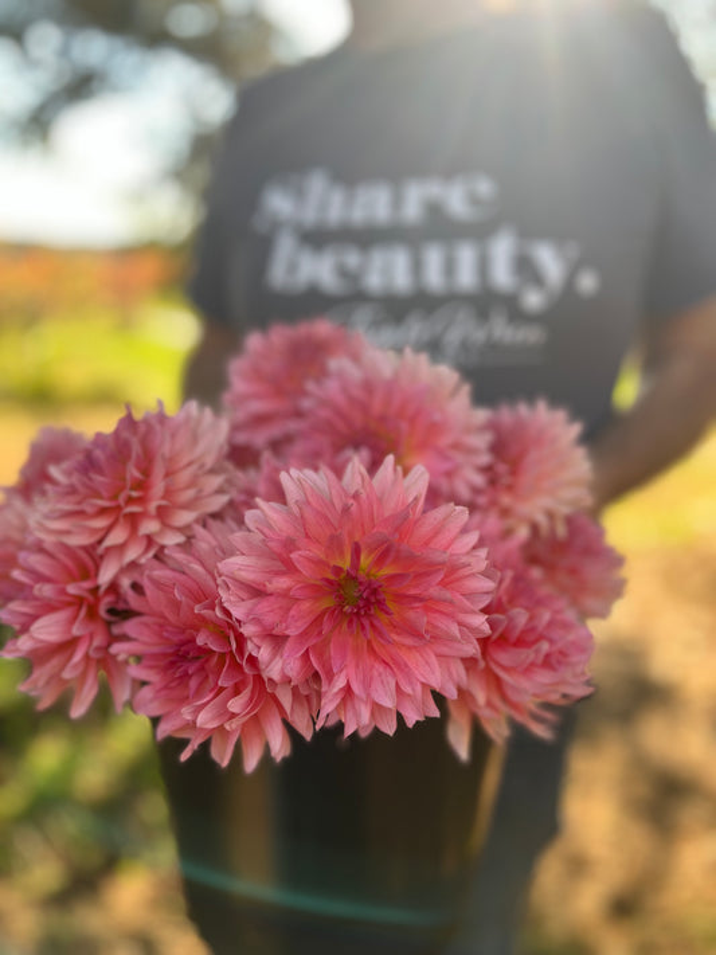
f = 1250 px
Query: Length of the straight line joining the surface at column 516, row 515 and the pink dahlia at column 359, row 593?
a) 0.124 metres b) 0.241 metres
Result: a
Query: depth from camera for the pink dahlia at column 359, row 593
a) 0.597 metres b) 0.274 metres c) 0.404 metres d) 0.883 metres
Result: a
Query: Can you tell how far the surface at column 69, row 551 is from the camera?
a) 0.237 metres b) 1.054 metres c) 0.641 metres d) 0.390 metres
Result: c
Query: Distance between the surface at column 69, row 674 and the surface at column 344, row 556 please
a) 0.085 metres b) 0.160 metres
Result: b
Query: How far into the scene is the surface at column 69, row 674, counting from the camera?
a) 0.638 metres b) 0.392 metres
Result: a
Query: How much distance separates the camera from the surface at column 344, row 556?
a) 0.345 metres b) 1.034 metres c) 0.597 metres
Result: c
